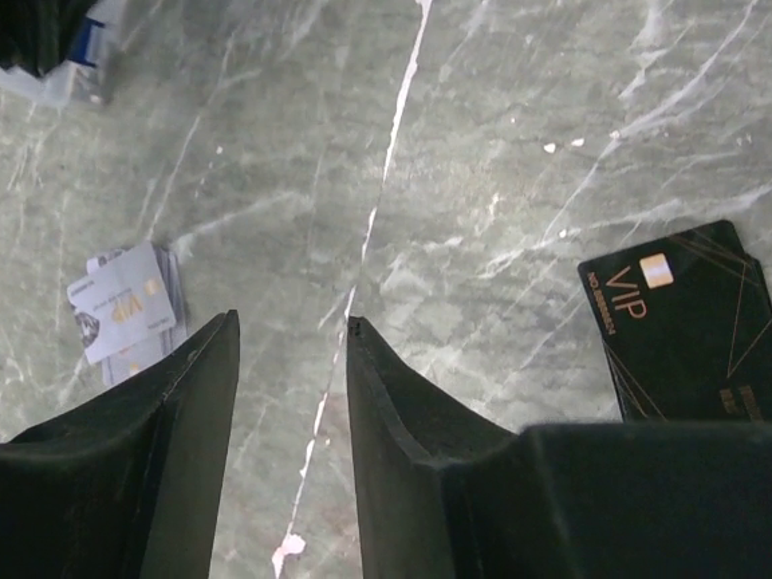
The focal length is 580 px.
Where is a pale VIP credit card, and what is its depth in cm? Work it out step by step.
Location: (118, 298)
Opposite edges: (103, 265), (137, 342)
Apparent size = sqrt((137 - 103)**2 + (342 - 265)**2) = 84 px
Physical size ~ 5.4 cm
Depth = focal length * physical size / apparent size = 580 * 5.4 / 84 = 37.3 cm
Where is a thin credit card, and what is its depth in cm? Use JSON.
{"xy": [678, 290], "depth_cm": 21.4}
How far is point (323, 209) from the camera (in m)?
0.295
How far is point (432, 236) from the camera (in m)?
0.267
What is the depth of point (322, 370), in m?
0.300
